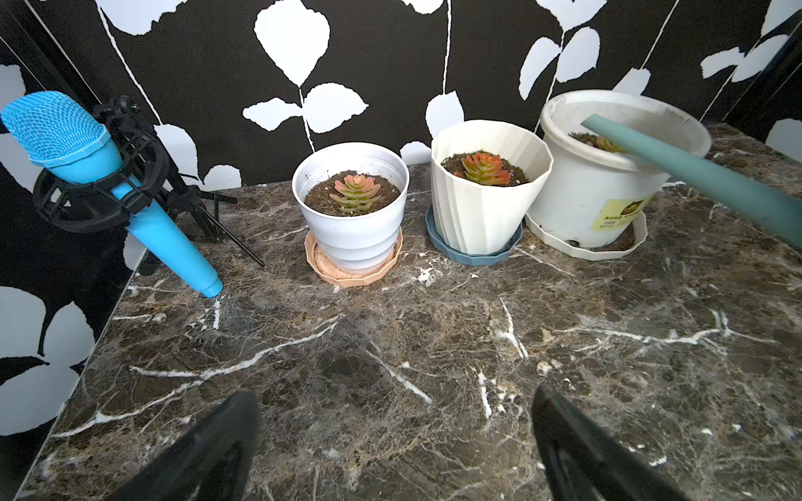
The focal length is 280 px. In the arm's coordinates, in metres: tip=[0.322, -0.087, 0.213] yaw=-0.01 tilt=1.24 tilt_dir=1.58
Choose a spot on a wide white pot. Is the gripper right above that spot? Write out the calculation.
Wide white pot: pixel (357, 239)
Going straight down, the gripper lands at: (402, 482)
Error right in the image ≈ -0.043 m
Error up in the image ≈ 0.181 m
Image right, in the arm's axes = (cos(yaw), sin(yaw)) = (cos(-0.01), sin(-0.01)) = (1.000, -0.010)
Image up, in the arm's axes = (-sin(yaw), cos(yaw)) = (0.010, 1.000)
Move = error right × image right + error up × image up = -0.043 × (1.000, -0.010) + 0.181 × (0.010, 1.000) = (-0.041, 0.181) m
New position = tip + move = (0.322, -0.087) + (-0.041, 0.181) = (0.281, 0.094) m
Distance to move = √((-0.041)² + 0.181²) = 0.186 m
Lined up (within 0.02 m)? 0.186 ≥ 0.02, so no
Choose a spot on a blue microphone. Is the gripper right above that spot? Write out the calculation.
Blue microphone: pixel (68, 143)
Going straight down, the gripper lands at: (402, 482)
Error right in the image ≈ -0.236 m
Error up in the image ≈ 0.159 m
Image right, in the arm's axes = (cos(yaw), sin(yaw)) = (cos(-0.01), sin(-0.01)) = (1.000, -0.010)
Image up, in the arm's axes = (-sin(yaw), cos(yaw)) = (0.010, 1.000)
Move = error right × image right + error up × image up = -0.236 × (1.000, -0.010) + 0.159 × (0.010, 1.000) = (-0.234, 0.161) m
New position = tip + move = (0.322, -0.087) + (-0.234, 0.161) = (0.088, 0.074) m
Distance to move = √((-0.234)² + 0.161²) = 0.284 m
Lined up (within 0.02 m)? 0.284 ≥ 0.02, so no
